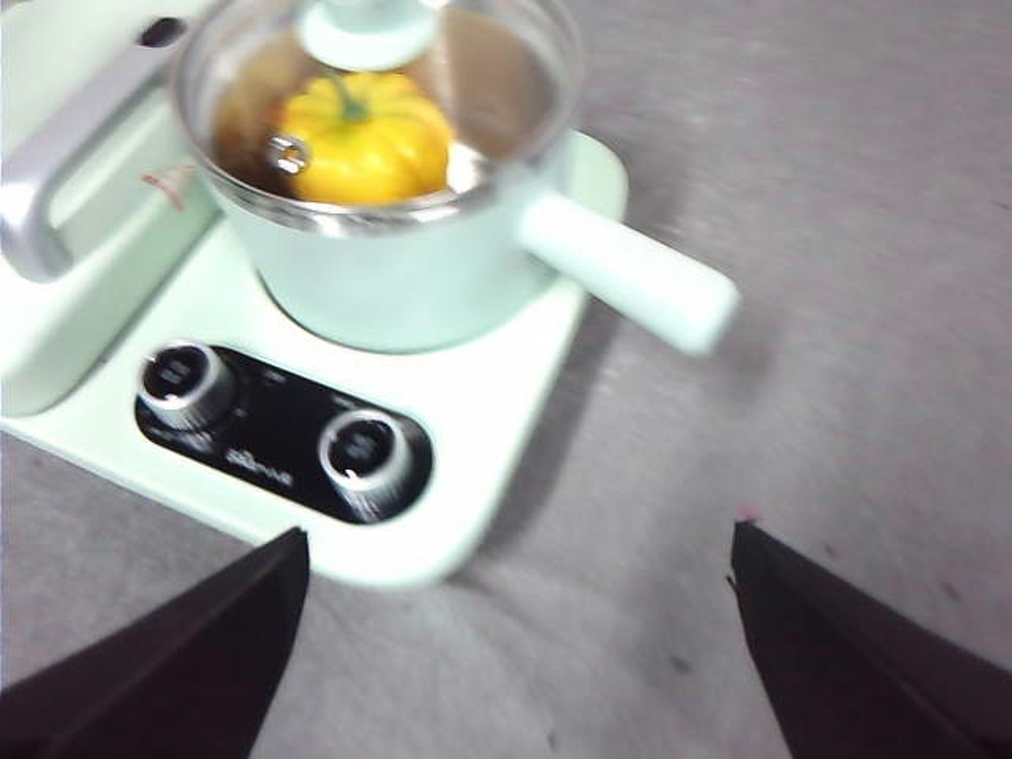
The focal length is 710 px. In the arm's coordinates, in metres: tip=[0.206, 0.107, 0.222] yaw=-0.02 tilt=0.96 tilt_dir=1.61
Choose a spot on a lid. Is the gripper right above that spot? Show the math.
Lid: at (321, 106)
Spot straight below the gripper: (556, 728)
Gap right in the image ~ -0.096 m
Gap up in the image ~ 0.236 m
Image right, in the arm's axes = (cos(yaw), sin(yaw)) = (cos(-0.02), sin(-0.02)) = (1.000, -0.020)
Image up, in the arm's axes = (-sin(yaw), cos(yaw)) = (0.020, 1.000)
Move = gap right * image right + gap up * image up = -0.096 * (1.000, -0.020) + 0.236 * (0.020, 1.000) = (-0.091, 0.238) m
Target = tip + move = (0.206, 0.107) + (-0.091, 0.238) = (0.115, 0.345) m
Length of the move = sqrt((-0.091)**2 + 0.238**2) = 0.255 m
Lined up (within 0.02 m)? 0.255 >= 0.02, so no
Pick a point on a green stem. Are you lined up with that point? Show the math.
Green stem: at (353, 111)
Spot straight below the gripper: (556, 728)
Gap right in the image ~ -0.081 m
Gap up in the image ~ 0.231 m
Image right, in the arm's axes = (cos(yaw), sin(yaw)) = (cos(-0.02), sin(-0.02)) = (1.000, -0.020)
Image up, in the arm's axes = (-sin(yaw), cos(yaw)) = (0.020, 1.000)
Move = gap right * image right + gap up * image up = -0.081 * (1.000, -0.020) + 0.231 * (0.020, 1.000) = (-0.076, 0.233) m
Target = tip + move = (0.206, 0.107) + (-0.076, 0.233) = (0.130, 0.340) m
Length of the move = sqrt((-0.076)**2 + 0.233**2) = 0.245 m
Lined up (within 0.02 m)? 0.245 >= 0.02, so no
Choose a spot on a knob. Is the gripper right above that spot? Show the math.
Knob: at (187, 386)
Spot straight below the gripper: (556, 728)
Gap right in the image ~ -0.142 m
Gap up in the image ~ 0.112 m
Image right, in the arm's axes = (cos(yaw), sin(yaw)) = (cos(-0.02), sin(-0.02)) = (1.000, -0.020)
Image up, in the arm's axes = (-sin(yaw), cos(yaw)) = (0.020, 1.000)
Move = gap right * image right + gap up * image up = -0.142 * (1.000, -0.020) + 0.112 * (0.020, 1.000) = (-0.140, 0.115) m
Target = tip + move = (0.206, 0.107) + (-0.140, 0.115) = (0.066, 0.222) m
Length of the move = sqrt((-0.140)**2 + 0.115**2) = 0.181 m
Lined up (within 0.02 m)? 0.181 >= 0.02, so no
